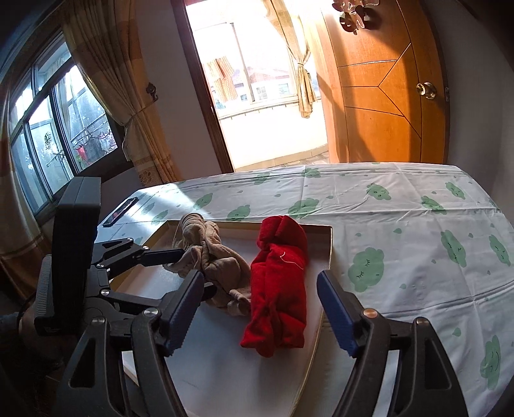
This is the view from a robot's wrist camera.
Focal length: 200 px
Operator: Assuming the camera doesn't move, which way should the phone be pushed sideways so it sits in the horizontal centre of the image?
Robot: right
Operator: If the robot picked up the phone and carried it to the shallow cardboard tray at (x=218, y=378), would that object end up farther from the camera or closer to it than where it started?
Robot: closer
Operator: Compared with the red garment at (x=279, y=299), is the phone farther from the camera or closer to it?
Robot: farther
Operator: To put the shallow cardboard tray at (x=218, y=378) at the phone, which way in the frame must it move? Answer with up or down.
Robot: up
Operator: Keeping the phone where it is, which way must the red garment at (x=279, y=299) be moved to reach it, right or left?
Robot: left
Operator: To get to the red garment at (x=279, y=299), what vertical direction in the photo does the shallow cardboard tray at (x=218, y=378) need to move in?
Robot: up
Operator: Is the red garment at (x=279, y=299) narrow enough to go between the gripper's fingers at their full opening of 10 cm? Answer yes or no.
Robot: yes
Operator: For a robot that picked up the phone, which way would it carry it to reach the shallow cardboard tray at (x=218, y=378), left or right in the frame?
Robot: right
